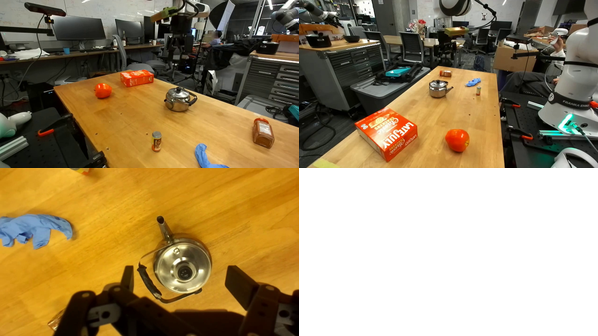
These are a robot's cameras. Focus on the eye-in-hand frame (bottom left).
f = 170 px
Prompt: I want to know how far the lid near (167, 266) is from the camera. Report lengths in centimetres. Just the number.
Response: 30.1

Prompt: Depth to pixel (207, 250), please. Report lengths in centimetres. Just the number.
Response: 31.7

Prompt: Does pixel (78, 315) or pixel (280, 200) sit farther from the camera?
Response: pixel (280, 200)

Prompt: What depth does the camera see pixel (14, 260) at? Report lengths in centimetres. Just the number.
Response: 40.6

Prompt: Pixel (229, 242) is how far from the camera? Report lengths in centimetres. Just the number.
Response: 36.6

